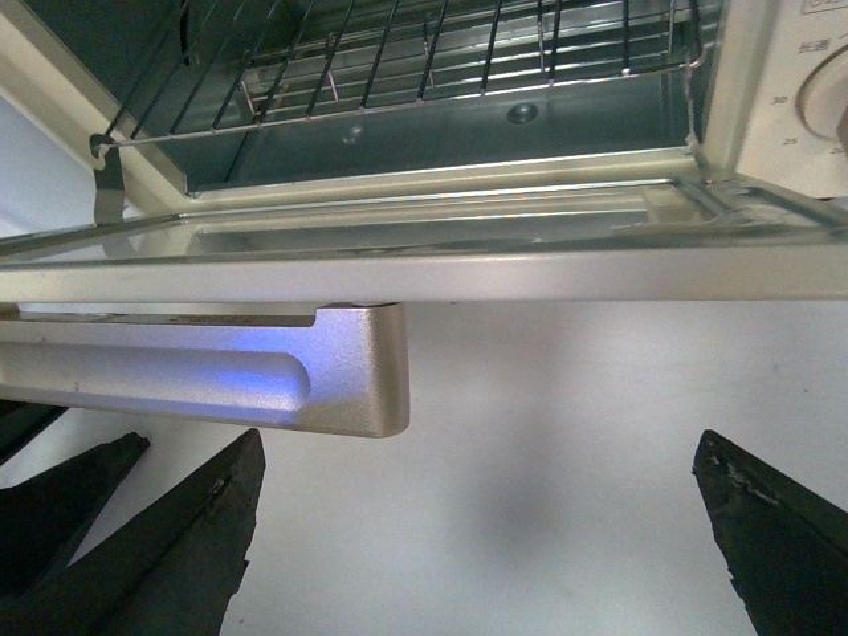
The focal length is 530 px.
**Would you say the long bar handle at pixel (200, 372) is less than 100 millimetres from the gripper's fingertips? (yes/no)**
Yes

